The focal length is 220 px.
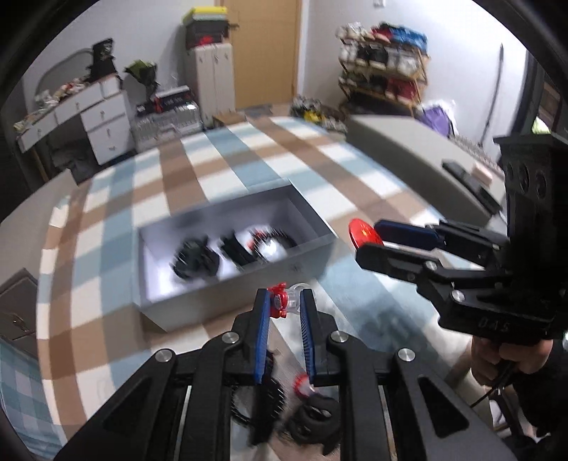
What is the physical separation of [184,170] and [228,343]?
1.271 feet

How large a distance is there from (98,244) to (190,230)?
0.188 meters

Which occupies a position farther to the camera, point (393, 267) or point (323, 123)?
point (323, 123)

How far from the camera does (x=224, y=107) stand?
1.384 m

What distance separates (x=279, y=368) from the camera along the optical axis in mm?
172

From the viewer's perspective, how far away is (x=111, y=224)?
0.277 m

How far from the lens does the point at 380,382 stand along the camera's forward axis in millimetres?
62

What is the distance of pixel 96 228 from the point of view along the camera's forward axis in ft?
0.889

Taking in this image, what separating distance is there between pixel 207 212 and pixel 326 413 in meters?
0.220

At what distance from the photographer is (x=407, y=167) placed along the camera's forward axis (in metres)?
0.394

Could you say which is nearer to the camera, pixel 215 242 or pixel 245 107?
pixel 215 242

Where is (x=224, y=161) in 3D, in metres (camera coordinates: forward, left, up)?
(0.392, 0.116, 0.158)

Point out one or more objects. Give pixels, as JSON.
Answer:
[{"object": "red-and-clear ring", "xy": [282, 301]}]

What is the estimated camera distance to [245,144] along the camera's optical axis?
440 millimetres

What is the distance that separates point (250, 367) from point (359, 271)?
202 millimetres

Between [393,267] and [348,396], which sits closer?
[348,396]

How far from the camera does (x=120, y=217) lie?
11.34 inches

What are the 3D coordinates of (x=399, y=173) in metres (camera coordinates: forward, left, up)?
(0.417, -0.253, 0.152)
